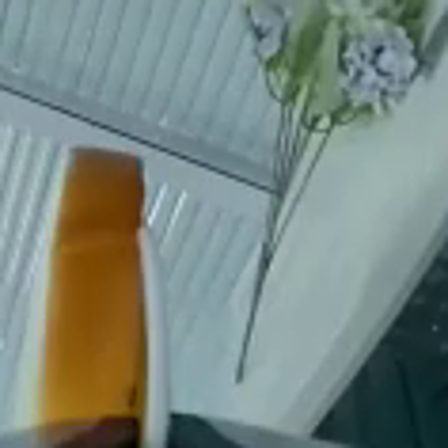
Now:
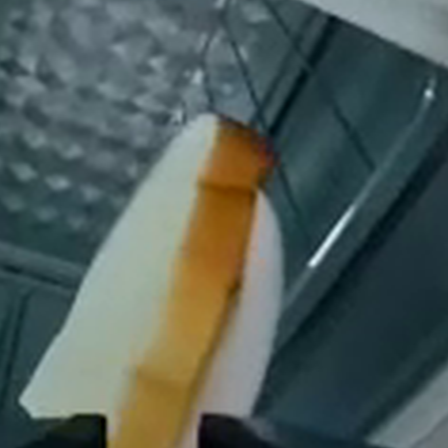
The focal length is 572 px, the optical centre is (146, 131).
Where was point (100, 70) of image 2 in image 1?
hidden
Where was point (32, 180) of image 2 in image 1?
hidden
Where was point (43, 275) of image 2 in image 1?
hidden
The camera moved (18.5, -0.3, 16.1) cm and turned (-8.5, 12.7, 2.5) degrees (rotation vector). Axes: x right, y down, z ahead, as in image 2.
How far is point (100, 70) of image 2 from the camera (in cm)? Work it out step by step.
Match in image 1: hidden, so can't triangulate
Estimated depth ≈ 36.7 cm
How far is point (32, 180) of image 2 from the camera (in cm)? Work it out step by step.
Match in image 1: hidden, so can't triangulate
Estimated depth ≈ 40.9 cm
